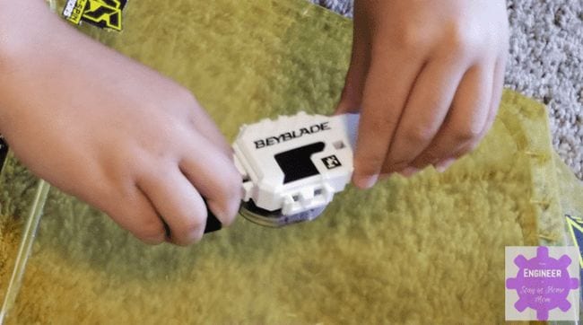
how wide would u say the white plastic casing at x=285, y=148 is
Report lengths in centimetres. 5.3 cm
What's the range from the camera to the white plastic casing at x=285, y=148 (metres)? 0.611 m
